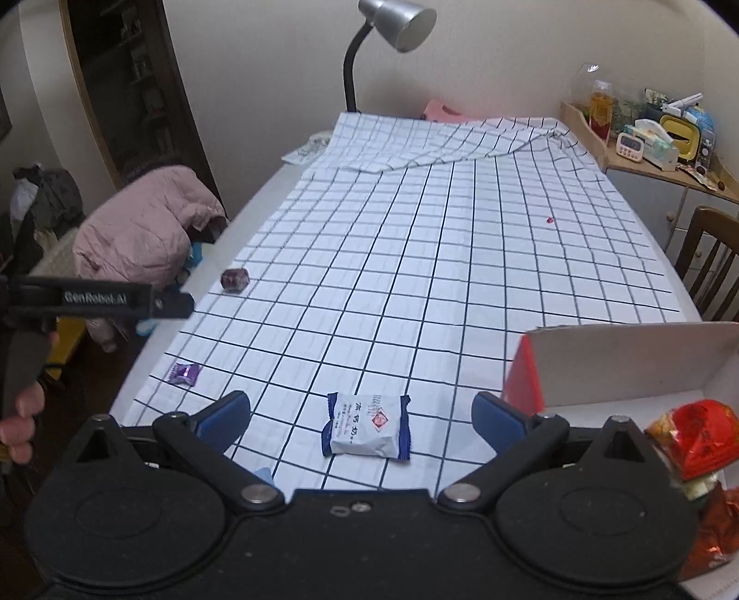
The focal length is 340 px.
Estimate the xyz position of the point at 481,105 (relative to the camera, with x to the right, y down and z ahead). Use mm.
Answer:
(361, -642, 861)

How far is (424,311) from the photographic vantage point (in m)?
0.395

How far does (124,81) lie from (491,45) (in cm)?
328.9

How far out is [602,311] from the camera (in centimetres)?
35.4

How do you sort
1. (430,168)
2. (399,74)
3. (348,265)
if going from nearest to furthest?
1. (348,265)
2. (430,168)
3. (399,74)

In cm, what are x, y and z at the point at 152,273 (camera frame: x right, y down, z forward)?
(-59.4, -11.9, 83.3)

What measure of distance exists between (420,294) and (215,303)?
28.1 centimetres

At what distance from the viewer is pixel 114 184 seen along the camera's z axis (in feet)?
5.312

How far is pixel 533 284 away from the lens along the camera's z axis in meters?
0.403

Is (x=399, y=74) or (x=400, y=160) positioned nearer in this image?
(x=400, y=160)

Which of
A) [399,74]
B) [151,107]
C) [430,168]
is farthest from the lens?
[151,107]

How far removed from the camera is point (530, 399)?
202 millimetres

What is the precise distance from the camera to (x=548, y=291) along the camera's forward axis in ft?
1.277

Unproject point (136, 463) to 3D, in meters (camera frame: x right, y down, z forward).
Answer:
(-0.049, 0.032, 0.057)

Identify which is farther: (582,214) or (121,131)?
(121,131)

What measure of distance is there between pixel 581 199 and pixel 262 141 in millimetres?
1022

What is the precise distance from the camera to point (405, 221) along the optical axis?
1.752ft

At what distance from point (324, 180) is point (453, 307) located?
17.12 inches

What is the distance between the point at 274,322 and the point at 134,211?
2.683 ft

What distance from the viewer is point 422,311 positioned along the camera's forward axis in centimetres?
39.5

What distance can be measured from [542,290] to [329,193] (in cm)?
43.3

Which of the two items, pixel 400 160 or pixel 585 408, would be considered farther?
pixel 400 160

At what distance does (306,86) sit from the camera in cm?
90.7
